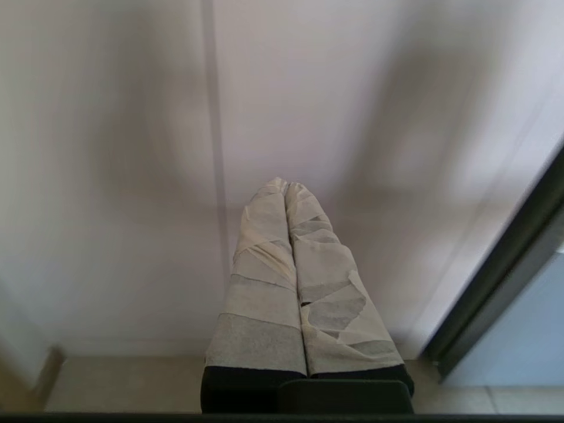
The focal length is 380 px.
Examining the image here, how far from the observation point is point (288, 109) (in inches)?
20.80

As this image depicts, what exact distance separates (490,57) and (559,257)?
38.4 centimetres

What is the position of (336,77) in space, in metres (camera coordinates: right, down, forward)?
(0.069, -0.174, 0.504)

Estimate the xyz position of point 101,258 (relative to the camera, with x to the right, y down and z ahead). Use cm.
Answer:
(-34.2, 8.9, 70.1)

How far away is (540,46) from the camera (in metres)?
0.503

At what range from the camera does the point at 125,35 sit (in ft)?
1.423

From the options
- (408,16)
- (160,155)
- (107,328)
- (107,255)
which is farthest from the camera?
(107,328)

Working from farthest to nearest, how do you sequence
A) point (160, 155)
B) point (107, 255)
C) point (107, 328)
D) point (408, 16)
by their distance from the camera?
point (107, 328)
point (107, 255)
point (160, 155)
point (408, 16)

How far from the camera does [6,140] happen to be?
19.88 inches

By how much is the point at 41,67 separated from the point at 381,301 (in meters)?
0.786

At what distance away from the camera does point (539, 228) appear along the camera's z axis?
27.81 inches

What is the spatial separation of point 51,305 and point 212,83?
62.6cm

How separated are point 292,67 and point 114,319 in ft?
2.257

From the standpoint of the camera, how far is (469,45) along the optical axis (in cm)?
49.2

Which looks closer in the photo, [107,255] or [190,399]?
[107,255]

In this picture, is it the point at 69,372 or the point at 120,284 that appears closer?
the point at 120,284

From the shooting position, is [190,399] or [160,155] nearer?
[160,155]

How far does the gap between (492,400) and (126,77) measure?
3.984ft

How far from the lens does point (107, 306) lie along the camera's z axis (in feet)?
2.664

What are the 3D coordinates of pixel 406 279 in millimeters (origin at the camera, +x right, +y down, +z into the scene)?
(265, 144, 842)

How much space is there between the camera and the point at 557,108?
0.571 meters

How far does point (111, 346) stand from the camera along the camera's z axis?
94.2 cm

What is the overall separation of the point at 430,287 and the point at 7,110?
0.849 metres
